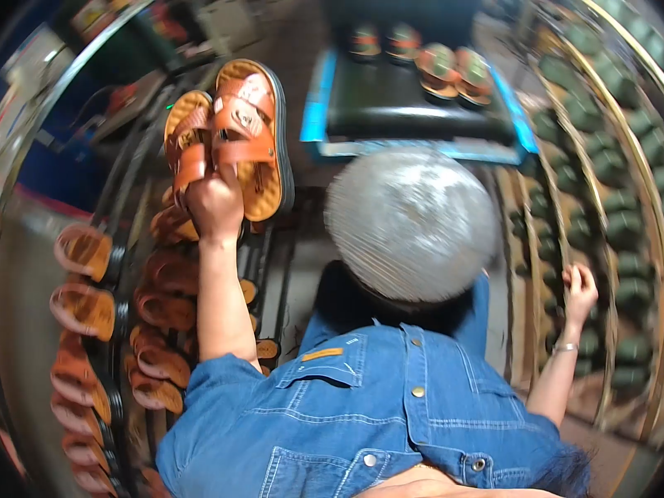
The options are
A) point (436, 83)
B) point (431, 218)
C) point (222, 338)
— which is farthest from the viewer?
point (436, 83)

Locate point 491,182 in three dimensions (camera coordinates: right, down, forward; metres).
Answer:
(0.895, -0.370, 1.206)

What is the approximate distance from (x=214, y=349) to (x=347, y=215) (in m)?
0.354

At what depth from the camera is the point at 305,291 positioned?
3.868 feet

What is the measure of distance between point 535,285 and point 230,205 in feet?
3.258

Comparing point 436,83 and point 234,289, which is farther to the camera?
point 436,83

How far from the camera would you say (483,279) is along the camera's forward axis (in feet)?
1.966

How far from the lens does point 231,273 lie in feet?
1.125

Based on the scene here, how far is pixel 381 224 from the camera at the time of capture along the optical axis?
0.505 metres

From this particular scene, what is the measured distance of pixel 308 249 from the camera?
117.9cm

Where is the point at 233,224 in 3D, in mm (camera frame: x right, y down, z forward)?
(-131, -32, 324)

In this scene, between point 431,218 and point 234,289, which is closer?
point 234,289

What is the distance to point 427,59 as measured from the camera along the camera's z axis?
57.1 centimetres

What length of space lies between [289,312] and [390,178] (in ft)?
2.817

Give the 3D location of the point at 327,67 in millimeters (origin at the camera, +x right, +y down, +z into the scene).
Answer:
(-17, -563, 651)

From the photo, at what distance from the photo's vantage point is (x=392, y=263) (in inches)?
18.70

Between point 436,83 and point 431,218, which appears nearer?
point 431,218

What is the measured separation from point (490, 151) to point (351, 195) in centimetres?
40.0

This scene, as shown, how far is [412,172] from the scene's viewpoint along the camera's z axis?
1.725 ft

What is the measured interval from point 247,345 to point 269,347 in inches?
28.42

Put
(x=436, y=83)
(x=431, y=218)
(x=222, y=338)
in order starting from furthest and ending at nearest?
(x=436, y=83), (x=431, y=218), (x=222, y=338)

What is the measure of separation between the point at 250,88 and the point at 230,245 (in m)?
0.223

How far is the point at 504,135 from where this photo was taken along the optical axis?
519mm
